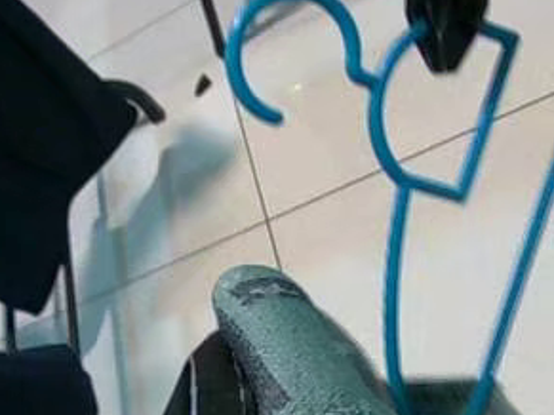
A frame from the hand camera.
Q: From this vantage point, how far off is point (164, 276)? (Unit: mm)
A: 1252 mm
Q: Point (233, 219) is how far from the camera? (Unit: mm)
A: 1246 mm
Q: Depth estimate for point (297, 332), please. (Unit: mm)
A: 93 mm
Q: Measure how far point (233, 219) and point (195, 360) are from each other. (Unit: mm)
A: 1157 mm
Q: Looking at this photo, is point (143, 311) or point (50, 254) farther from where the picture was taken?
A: point (143, 311)
